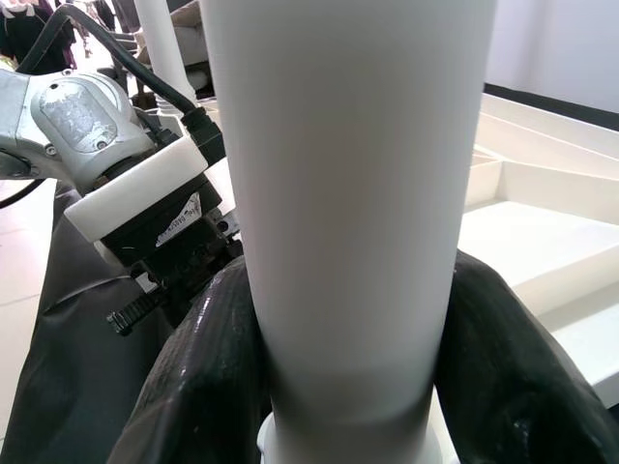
The camera is separated from the leg seen at column 348, row 192 by 5 cm.
From where the picture was taken, pixel column 231, row 323 is about 6 cm away.
Of pixel column 241, row 334 and pixel column 167, row 205, the lower depth value goes to pixel column 241, row 334.
Seen from the camera, of pixel column 191, row 200 and pixel column 410, row 448 the further one is pixel column 191, row 200.
Pixel column 30, row 175 and pixel column 450, row 304 differ in depth, and the closer of them is pixel column 450, row 304.
The straight-line distance between pixel column 450, row 304 and the leg seen at column 348, row 192 is 3 cm.
